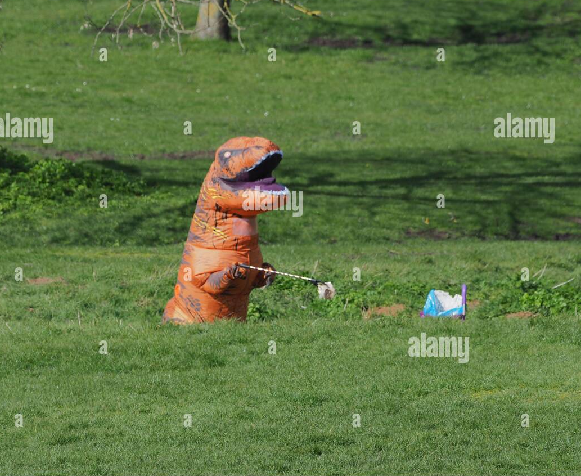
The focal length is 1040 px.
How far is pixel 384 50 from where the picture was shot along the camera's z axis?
32.1 meters

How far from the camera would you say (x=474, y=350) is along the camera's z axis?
9.79 m

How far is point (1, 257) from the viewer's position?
14.0 meters

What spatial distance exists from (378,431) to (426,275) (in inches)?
225

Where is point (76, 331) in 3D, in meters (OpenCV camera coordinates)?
(-2.19, 0.95, 10.60)

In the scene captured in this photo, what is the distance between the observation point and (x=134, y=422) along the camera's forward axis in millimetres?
7854

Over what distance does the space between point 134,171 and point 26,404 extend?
12340mm

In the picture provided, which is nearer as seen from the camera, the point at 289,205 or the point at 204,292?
the point at 204,292

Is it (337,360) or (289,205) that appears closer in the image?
(337,360)

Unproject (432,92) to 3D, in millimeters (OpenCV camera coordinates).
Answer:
(3955, -4042, 28910)

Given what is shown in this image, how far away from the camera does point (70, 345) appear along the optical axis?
32.5 ft

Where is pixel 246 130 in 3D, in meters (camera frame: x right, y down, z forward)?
(-1.04, -2.56, 24.65)

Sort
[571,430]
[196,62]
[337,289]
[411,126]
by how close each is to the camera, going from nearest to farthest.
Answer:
[571,430] < [337,289] < [411,126] < [196,62]

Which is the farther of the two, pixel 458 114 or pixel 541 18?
pixel 541 18

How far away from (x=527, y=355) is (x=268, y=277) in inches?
100

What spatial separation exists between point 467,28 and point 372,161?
43.5 feet

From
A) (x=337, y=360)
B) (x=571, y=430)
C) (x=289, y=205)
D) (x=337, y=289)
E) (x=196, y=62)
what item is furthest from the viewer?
(x=196, y=62)

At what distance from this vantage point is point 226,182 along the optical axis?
9.79 m

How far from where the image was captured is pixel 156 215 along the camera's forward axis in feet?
56.5

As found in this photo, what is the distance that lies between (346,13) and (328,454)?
94.0 ft

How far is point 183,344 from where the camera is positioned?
9807mm

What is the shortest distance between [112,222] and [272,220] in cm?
270

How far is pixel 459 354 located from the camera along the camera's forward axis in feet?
31.6
